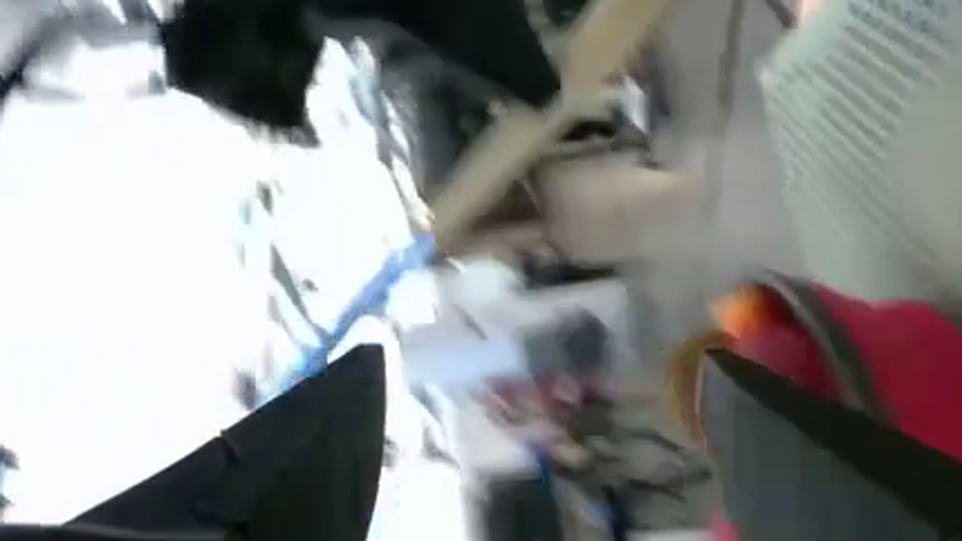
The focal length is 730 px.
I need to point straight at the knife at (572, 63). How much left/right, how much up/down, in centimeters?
1.8 centimetres to the right and 3.3 centimetres up to line up with the knife at (572, 63).
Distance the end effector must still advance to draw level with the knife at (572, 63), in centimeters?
13.1 centimetres more.
